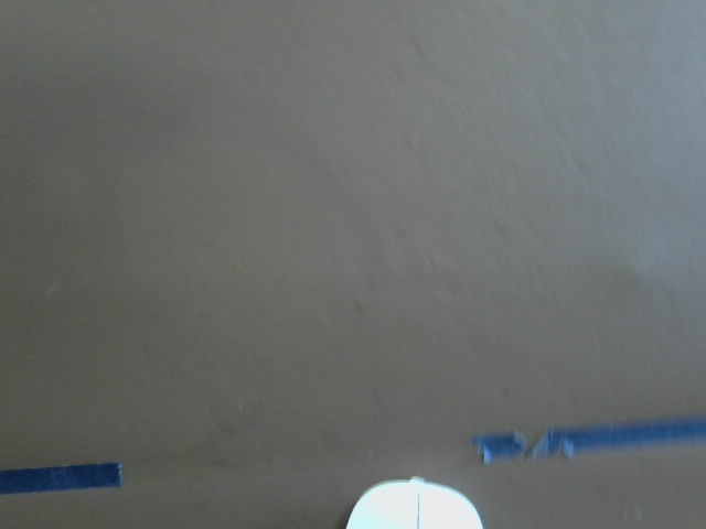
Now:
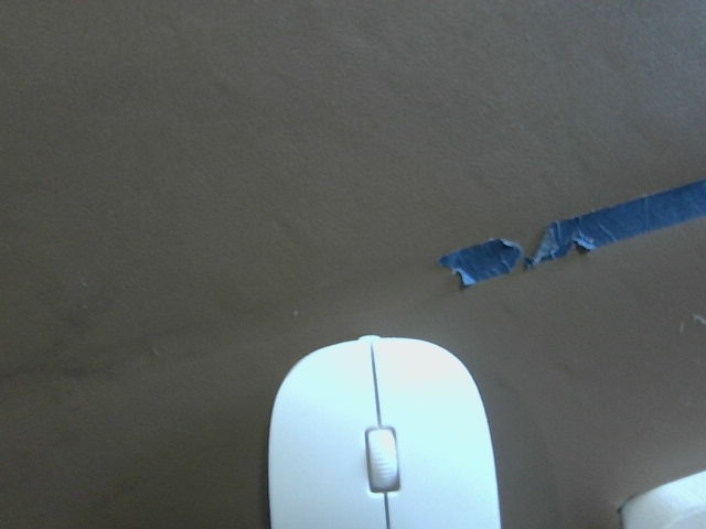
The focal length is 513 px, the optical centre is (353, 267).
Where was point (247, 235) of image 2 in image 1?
[351, 397]
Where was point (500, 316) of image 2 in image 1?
[503, 485]
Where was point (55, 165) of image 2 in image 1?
[244, 330]
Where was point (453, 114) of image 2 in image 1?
[497, 348]
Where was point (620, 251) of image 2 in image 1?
[589, 458]
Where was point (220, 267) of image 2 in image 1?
[329, 414]
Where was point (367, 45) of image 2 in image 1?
[452, 297]
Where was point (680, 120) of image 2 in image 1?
[640, 381]
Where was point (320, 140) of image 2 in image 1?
[410, 348]
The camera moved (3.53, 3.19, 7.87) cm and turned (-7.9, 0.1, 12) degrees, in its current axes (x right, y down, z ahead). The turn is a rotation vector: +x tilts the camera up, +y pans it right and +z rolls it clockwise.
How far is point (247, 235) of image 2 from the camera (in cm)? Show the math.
In image 1: (351, 397)
Lens distortion: small
Corrected for the turn = (351, 397) rotated by (7.9, -0.1, -12) degrees = (369, 322)
Shift in x = 369 - 247 = 122 px
Pixels from centre = 369 - 353 = 16 px
Depth = (focal length * move right - pixels from centre * move ahead) / shift = (513 * 3.53 - 16 * 7.87) / 122 = (1810.89 - 125.92) / 122 = 1684.97 / 122 = 13.8 cm
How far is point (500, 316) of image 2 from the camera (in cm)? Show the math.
In image 1: (503, 485)
Lens distortion: small
Corrected for the turn = (503, 485) rotated by (7.9, -0.1, -12) degrees = (529, 372)
Shift in y = 372 - 316 = 56 px
Pixels from centre = 372 - 267 = 105 px
Depth = (focal length * move down - pixels from centre * move ahead) / shift = (513 * 3.19 - 105 * 7.87) / 56 = (1636.47 - 826.35) / 56 = 810.12 / 56 = 14.5 cm
